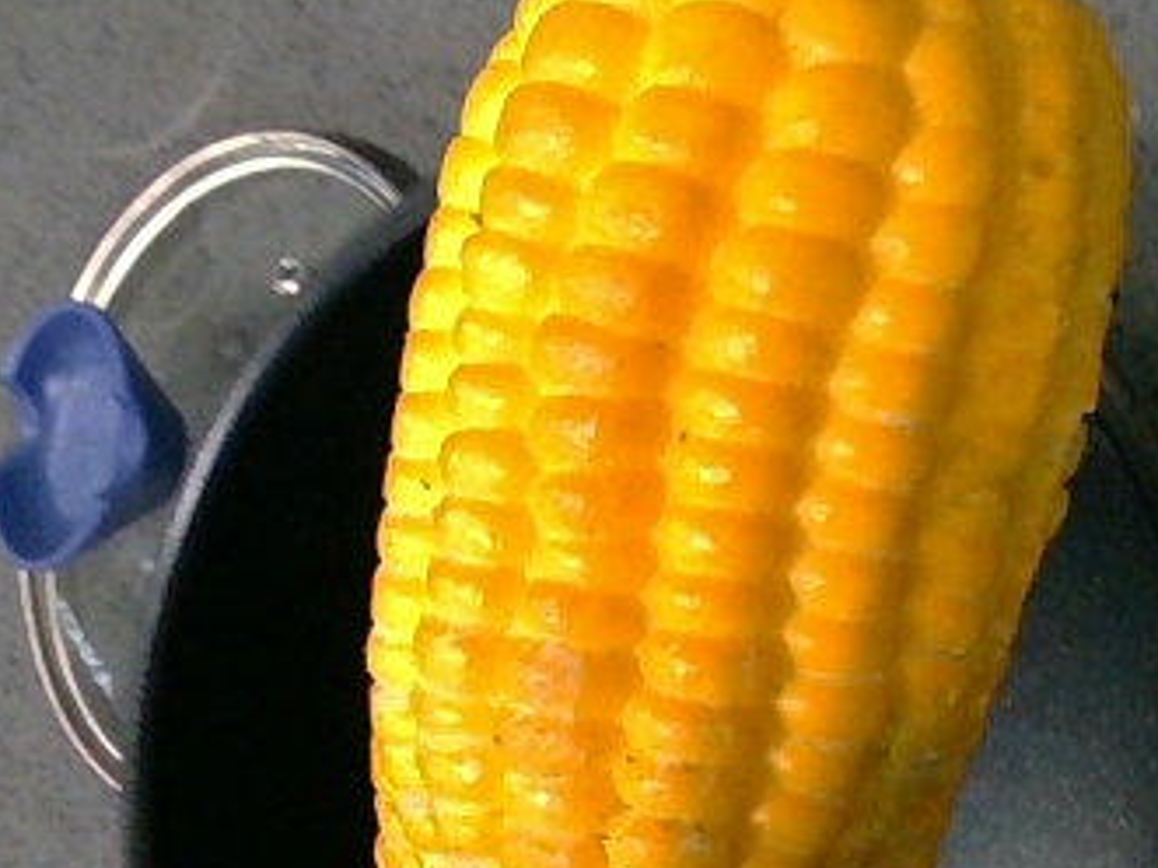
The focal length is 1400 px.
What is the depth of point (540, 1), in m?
0.095
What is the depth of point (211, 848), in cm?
22.4
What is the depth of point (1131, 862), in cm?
20.6
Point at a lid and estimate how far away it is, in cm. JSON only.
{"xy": [120, 376], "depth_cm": 29.8}
